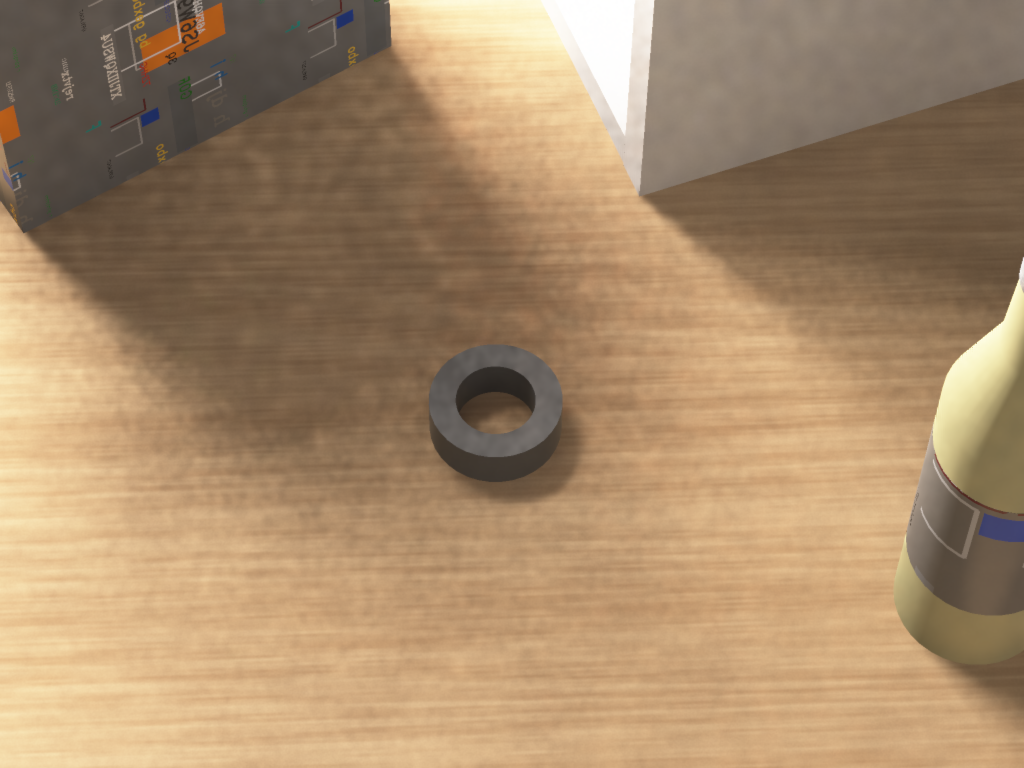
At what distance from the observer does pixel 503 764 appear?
3.460 feet

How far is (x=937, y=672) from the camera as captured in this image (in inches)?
42.40

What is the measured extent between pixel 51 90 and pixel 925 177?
0.37 m

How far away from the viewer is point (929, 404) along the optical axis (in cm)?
114.3

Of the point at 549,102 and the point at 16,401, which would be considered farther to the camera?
the point at 549,102

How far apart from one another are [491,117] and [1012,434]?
0.35 meters

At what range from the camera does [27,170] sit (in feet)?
3.79

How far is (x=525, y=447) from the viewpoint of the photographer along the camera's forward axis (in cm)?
110.8

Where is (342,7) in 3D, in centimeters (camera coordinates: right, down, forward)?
(-7.2, -16.1, 120.0)

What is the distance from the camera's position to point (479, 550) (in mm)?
1104

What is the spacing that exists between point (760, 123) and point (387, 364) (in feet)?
0.62

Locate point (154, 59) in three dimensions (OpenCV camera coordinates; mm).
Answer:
(-146, -133, 1151)

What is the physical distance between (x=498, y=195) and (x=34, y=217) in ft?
0.64

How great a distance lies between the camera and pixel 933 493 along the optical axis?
39.71 inches

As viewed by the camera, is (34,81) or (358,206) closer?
(34,81)

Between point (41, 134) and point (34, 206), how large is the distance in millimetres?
43

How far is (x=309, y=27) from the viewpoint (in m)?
1.20

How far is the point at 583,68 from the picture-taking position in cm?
122.4

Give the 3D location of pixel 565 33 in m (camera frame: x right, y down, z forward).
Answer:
(0.024, -0.154, 1.235)

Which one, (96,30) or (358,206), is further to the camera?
(358,206)

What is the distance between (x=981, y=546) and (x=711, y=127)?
25.3 centimetres
